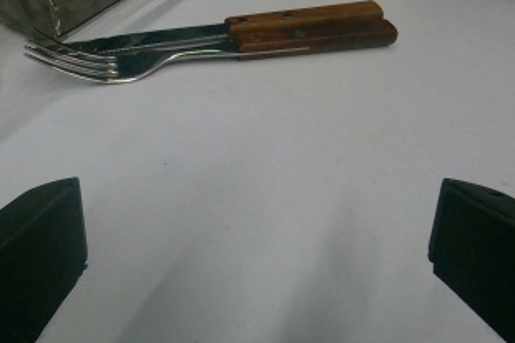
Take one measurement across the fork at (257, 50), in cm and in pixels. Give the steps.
True size ≈ 19.2 cm
Edges: (44, 63), (389, 43)
Size in the image = √((389 - 44)² + (63 - 43)²) = 346 px
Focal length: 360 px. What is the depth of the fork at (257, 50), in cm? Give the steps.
Depth = focal length × true size / size in the image = 360 × 19.2 / 346 = 20.0 cm
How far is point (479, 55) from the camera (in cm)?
22.3
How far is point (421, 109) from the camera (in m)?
0.190
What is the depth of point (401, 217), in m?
0.149
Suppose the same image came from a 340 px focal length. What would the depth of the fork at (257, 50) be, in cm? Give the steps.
Depth = focal length × true size / size in the image = 340 × 19.2 / 346 = 18.9 cm
